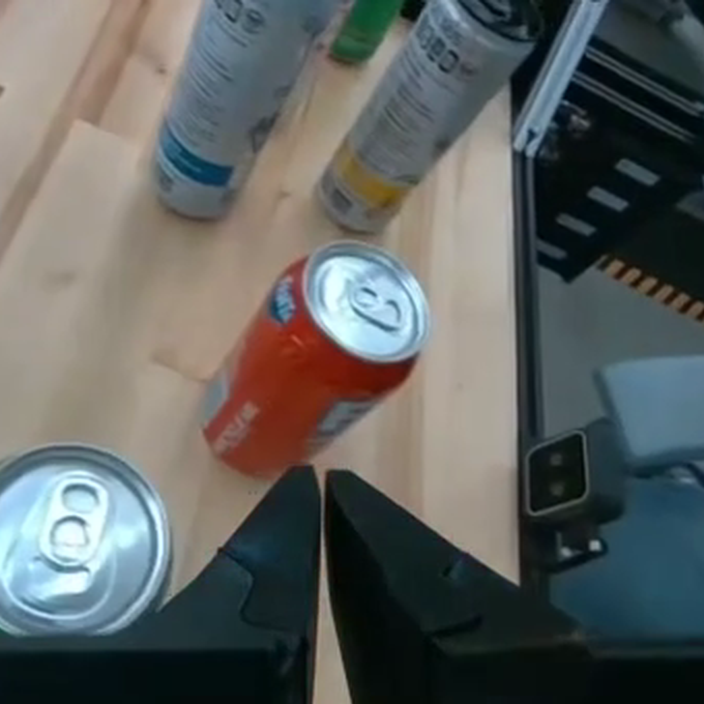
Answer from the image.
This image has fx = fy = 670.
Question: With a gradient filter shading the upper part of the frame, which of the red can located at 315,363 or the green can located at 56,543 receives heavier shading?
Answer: the red can

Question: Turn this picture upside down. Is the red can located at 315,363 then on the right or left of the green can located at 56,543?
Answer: left

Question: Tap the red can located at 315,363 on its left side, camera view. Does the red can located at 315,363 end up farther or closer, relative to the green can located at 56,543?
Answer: farther

